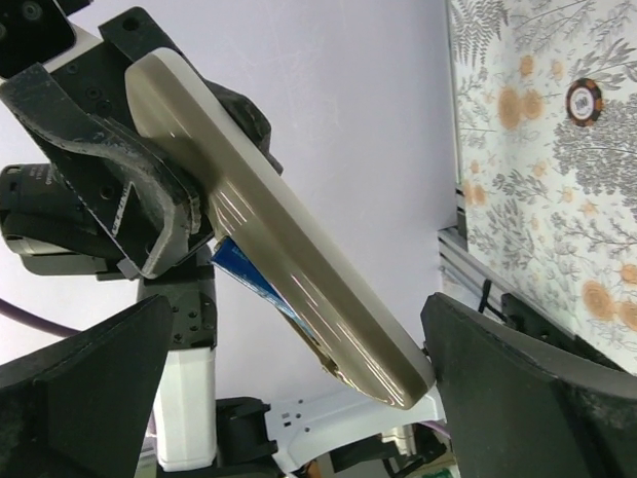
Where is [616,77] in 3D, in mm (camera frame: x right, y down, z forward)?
(230, -125, 352)

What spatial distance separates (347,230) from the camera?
758 millimetres

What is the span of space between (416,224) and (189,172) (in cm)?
68.3

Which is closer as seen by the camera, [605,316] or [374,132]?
[605,316]

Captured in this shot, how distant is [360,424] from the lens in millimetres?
473

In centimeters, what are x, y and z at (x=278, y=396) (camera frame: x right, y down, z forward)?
(-7.7, 30.2, 84.5)

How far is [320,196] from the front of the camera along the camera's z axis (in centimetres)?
72.8

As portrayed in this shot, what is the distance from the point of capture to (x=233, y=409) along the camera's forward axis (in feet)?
1.589

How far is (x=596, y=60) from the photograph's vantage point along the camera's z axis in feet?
1.203

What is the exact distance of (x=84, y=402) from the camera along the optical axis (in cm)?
8.7

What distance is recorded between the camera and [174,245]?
0.157m

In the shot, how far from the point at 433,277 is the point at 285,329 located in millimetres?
287

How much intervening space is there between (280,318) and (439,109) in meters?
0.437

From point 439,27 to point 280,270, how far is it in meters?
0.653

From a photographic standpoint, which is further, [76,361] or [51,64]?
[51,64]

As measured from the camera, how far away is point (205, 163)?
4.91 inches

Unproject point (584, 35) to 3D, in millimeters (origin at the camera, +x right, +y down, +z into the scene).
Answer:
(218, -167, 373)

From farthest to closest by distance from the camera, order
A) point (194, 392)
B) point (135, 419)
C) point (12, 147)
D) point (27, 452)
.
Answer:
point (12, 147)
point (194, 392)
point (135, 419)
point (27, 452)

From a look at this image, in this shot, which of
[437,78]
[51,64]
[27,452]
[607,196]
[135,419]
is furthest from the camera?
[437,78]

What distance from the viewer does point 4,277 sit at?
0.669 metres

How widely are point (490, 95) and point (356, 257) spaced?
13.74 inches

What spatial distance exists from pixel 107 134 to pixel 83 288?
2.123 ft

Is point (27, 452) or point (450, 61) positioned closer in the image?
point (27, 452)
